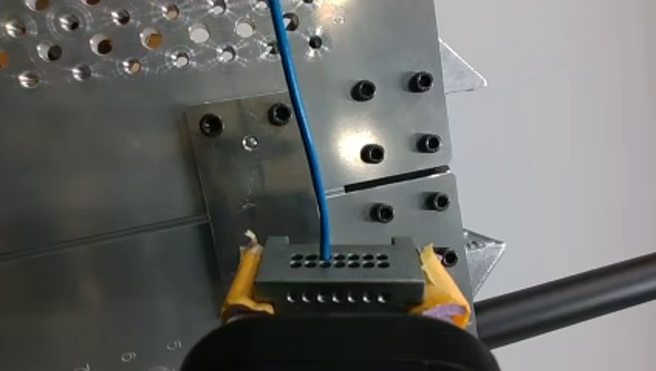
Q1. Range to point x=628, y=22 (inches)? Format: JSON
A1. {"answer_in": 11.0}

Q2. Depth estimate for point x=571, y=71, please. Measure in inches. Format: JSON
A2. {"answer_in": 10.8}

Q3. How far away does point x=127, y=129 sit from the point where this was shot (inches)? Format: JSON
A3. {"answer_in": 7.8}

